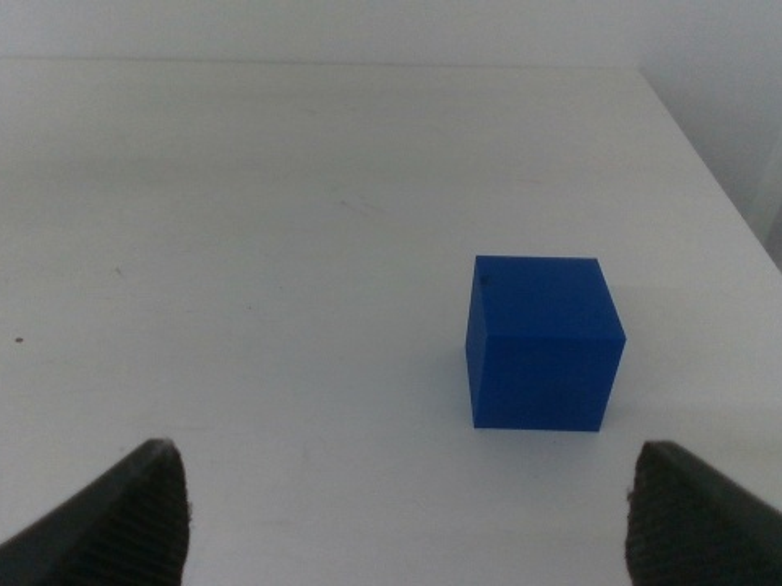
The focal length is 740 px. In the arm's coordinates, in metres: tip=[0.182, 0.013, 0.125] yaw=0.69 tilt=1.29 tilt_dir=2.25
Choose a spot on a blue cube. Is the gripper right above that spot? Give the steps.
Blue cube: pixel (541, 339)
Spot straight below the gripper: below the picture
Error right in the picture ≈ 0.058 m
Error up in the picture ≈ 0.133 m
Picture right, in the arm's axes = (cos(yaw), sin(yaw)) = (cos(0.69), sin(0.69)) = (0.771, 0.637)
Picture up, in the arm's axes = (-sin(yaw), cos(yaw)) = (-0.637, 0.771)
Move = error right × picture right + error up × picture up = 0.058 × (0.771, 0.637) + 0.133 × (-0.637, 0.771) = (-0.040, 0.139) m
Goal = tip + move = (0.182, 0.013) + (-0.040, 0.139) = (0.142, 0.152) m
Length of the move = √((-0.040)² + 0.139²) = 0.145 m
Lined up (within 0.02 m)? 0.145 ≥ 0.02, so no
